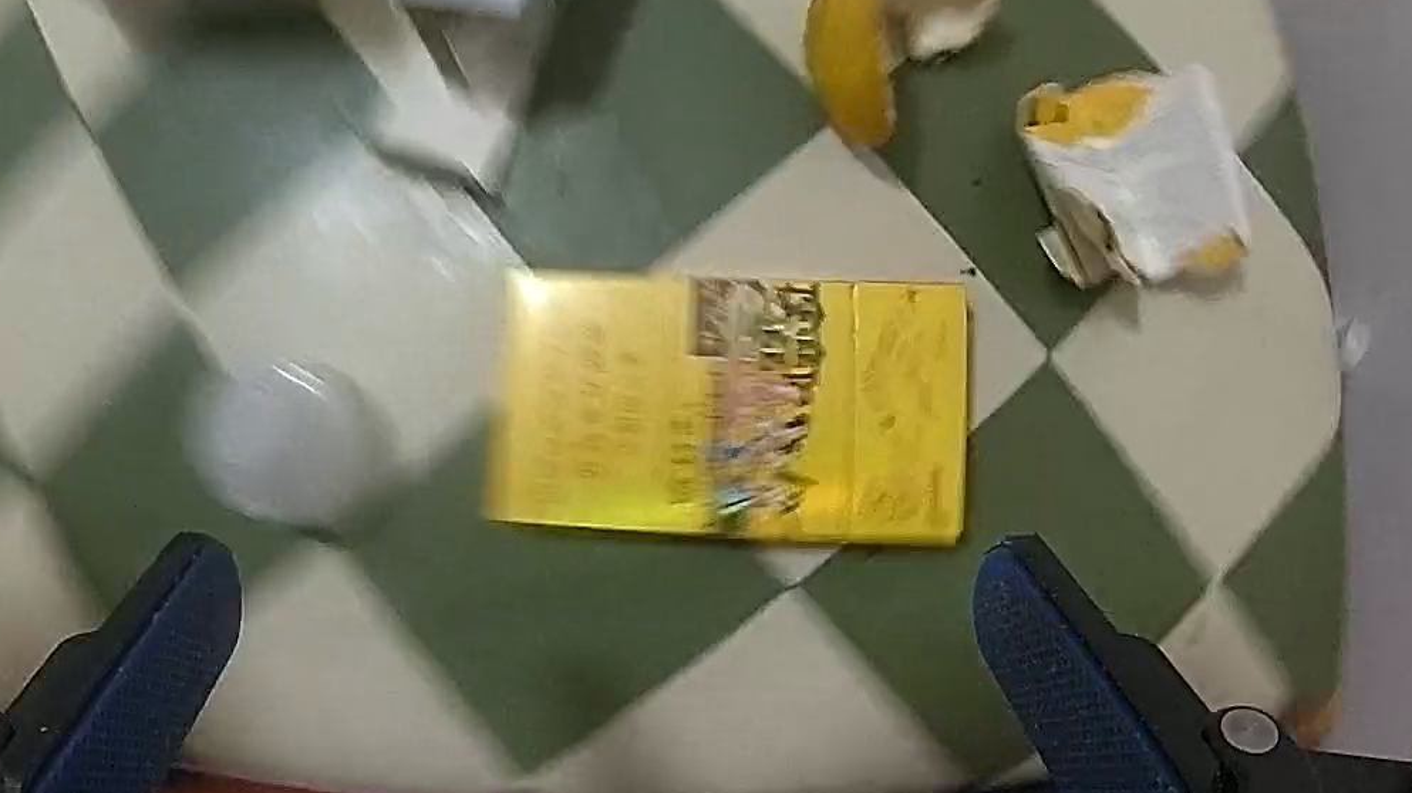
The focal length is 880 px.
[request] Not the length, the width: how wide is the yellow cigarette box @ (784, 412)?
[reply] Approximately 5.1 centimetres
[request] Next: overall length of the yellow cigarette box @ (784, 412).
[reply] Approximately 9.5 centimetres
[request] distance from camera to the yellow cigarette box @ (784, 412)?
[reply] Approximately 16.8 centimetres
